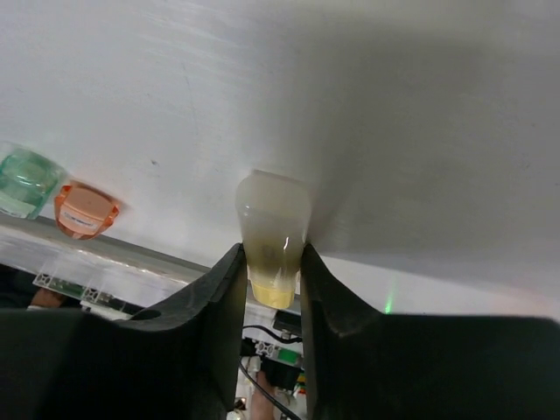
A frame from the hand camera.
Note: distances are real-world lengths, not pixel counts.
the spot at pixel (486,43) ↔ the spot at pixel (123,134) distance:
9.6 centimeters.
range the spot at pixel (172,155) to the spot at pixel (223,205):
3.1 centimeters.
the spot at pixel (446,167) / the spot at pixel (279,206) distance:
5.1 centimeters.
camera depth of the spot at pixel (223,205):
13.1 centimeters.
camera depth of the spot at pixel (279,206):
10.9 centimeters.
the spot at pixel (123,134) distance from viewpoint:
10.4 centimeters.
the spot at pixel (172,155) vs the spot at pixel (486,43) nearer camera:
The spot at pixel (486,43).
the spot at pixel (446,167) depth value:
7.7 centimeters.
